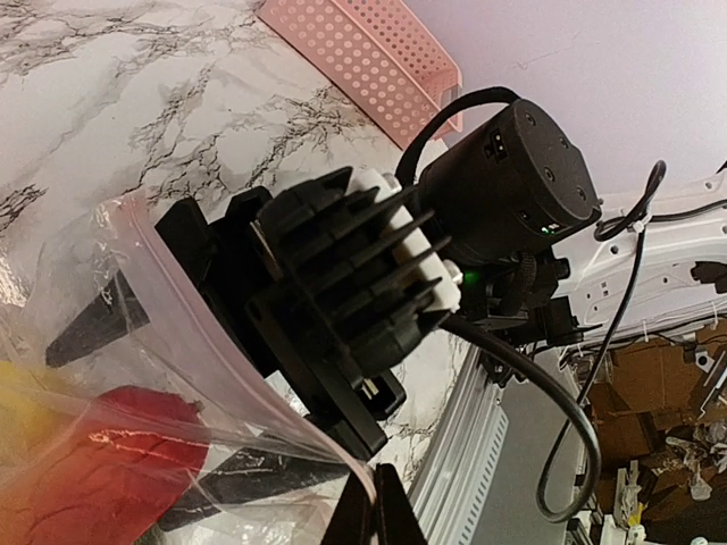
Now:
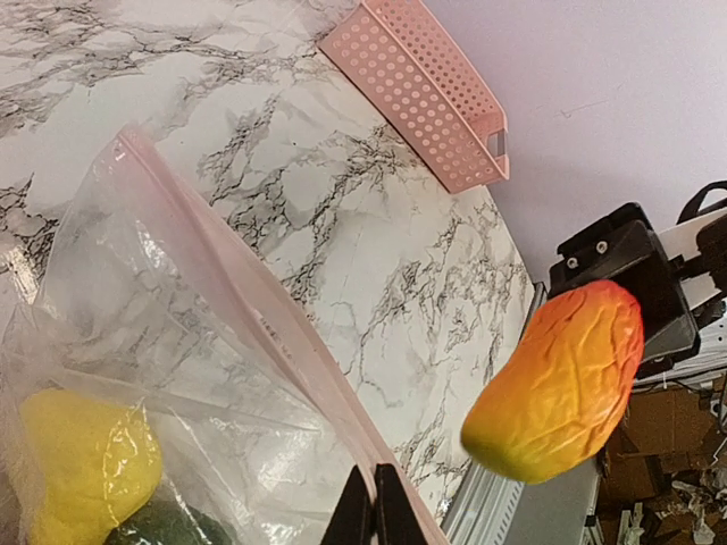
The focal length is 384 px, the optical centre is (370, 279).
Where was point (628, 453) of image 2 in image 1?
[620, 411]
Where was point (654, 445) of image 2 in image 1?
[644, 402]
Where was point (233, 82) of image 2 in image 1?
[166, 56]
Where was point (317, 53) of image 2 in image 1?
[256, 22]
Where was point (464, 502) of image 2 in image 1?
[435, 462]
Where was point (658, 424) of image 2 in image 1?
[647, 380]
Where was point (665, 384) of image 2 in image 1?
[646, 337]
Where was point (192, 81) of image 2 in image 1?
[124, 59]
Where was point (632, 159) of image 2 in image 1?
[594, 108]
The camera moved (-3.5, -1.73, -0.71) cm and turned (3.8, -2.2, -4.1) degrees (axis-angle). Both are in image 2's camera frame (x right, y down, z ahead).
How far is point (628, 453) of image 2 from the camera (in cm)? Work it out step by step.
Same point in image 1: (620, 411)
Lens distortion: too large to triangulate
Estimated depth: about 204.9 cm
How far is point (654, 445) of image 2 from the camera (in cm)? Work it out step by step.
Same point in image 1: (644, 402)
Lens distortion: too large to triangulate
Estimated depth: about 193.6 cm
